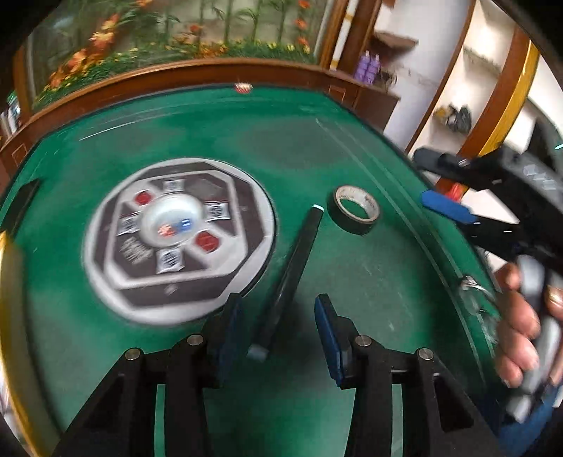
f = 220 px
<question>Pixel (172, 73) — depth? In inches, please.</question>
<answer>Somewhere near 28.0 inches.</answer>
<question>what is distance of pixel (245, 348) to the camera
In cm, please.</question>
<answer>13.5 centimetres or so.</answer>
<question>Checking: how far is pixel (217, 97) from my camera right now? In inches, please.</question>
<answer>It's about 14.5 inches away.</answer>
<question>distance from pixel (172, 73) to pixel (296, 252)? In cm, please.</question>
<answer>About 112.0 centimetres.</answer>
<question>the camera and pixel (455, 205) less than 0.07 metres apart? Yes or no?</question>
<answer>no</answer>
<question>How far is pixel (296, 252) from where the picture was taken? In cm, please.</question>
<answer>I'd estimate 17.2 centimetres.</answer>
